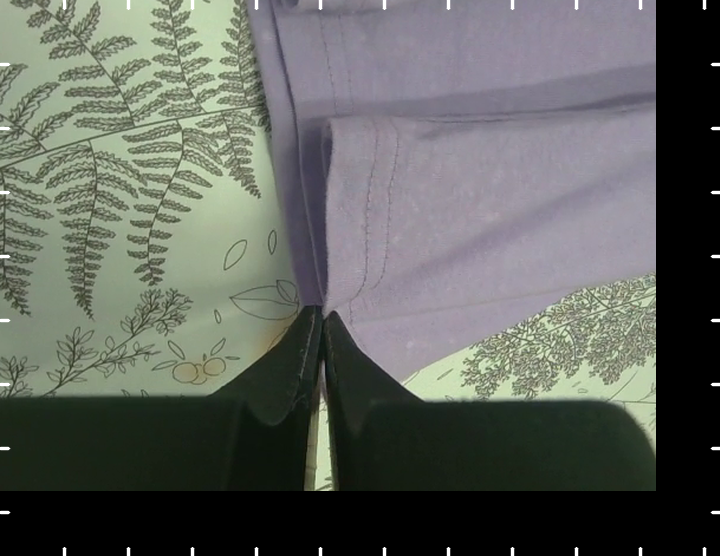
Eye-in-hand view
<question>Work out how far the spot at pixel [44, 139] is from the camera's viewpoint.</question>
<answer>Looking through the camera, the spot at pixel [44, 139] is about 126 millimeters away.</answer>
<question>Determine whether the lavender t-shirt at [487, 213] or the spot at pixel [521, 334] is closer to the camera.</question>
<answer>Between the lavender t-shirt at [487, 213] and the spot at pixel [521, 334], the lens is nearest to the lavender t-shirt at [487, 213].</answer>
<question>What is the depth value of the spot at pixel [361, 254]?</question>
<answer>The image puts the spot at pixel [361, 254] at a depth of 158 millimeters.</answer>
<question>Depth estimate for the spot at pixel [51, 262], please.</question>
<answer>The range from the camera to the spot at pixel [51, 262] is 138 millimeters.</answer>
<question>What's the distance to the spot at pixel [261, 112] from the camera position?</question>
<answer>The spot at pixel [261, 112] has a depth from the camera of 144 millimeters.</answer>
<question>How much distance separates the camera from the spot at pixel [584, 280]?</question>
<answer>The depth at the spot at pixel [584, 280] is 205 millimeters.</answer>
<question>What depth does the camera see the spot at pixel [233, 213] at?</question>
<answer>The distance between the lens and the spot at pixel [233, 213] is 152 millimeters.</answer>
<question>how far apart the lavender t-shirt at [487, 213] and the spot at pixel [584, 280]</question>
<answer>A string stretched from the lavender t-shirt at [487, 213] to the spot at pixel [584, 280] would measure 69 millimeters.</answer>
